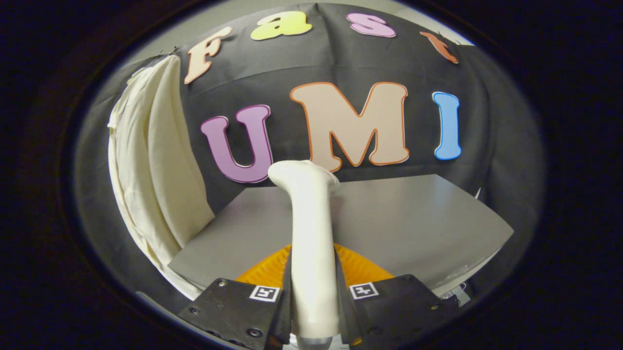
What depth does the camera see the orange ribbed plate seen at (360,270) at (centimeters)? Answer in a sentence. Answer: The orange ribbed plate seen at (360,270) has a depth from the camera of 9.3 centimeters.
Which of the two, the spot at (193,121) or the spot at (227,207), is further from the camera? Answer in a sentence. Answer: Ranking the spot at (193,121) and the spot at (227,207) by depth, the farther comes out as the spot at (193,121).
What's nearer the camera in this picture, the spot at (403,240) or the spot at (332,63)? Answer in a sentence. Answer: From the camera's viewpoint, the closer of the spot at (403,240) and the spot at (332,63) is the spot at (403,240).
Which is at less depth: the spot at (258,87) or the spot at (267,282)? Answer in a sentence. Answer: Checking the spot at (258,87) against the spot at (267,282), the one with less depth is the spot at (267,282).
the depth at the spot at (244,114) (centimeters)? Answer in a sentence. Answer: The spot at (244,114) lies at roughly 42.1 centimeters from the camera.
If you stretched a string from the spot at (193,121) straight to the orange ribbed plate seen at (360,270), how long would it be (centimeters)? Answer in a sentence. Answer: A straight line from the spot at (193,121) to the orange ribbed plate seen at (360,270) would be 67.7 centimeters long.
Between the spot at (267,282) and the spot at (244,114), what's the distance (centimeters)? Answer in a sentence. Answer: In the real scene, the spot at (267,282) and the spot at (244,114) are separated by 49.9 centimeters, point to point.
